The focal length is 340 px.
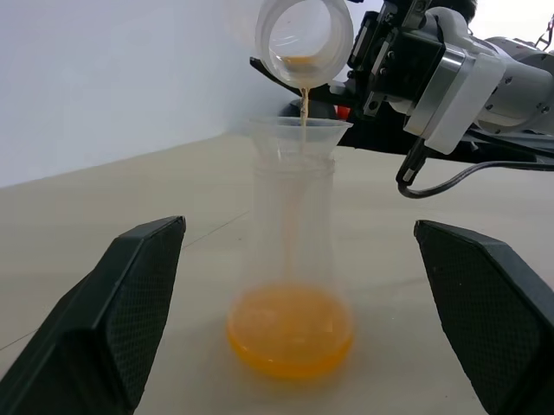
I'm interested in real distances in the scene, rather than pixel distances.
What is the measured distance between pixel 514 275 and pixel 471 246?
1.1 cm

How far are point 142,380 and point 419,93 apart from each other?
0.623 ft

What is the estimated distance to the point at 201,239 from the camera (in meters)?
0.39

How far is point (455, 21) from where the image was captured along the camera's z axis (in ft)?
0.63

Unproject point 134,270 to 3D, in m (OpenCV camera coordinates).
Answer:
(-0.028, 0.012, 0.066)

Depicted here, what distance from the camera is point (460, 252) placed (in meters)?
0.08

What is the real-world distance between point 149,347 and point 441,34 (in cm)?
21.3

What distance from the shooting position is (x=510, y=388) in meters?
0.06

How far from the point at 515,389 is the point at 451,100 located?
0.16m

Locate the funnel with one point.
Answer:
(300, 130)

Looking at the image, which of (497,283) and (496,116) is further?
(496,116)

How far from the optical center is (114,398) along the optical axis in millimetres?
63

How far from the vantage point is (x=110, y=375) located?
6.1 cm

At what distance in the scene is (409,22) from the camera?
7.27 inches

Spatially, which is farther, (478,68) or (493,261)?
(478,68)

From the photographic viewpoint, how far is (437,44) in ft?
0.58

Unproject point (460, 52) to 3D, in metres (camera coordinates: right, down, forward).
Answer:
(0.098, -0.084, 0.181)

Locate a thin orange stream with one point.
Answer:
(304, 102)
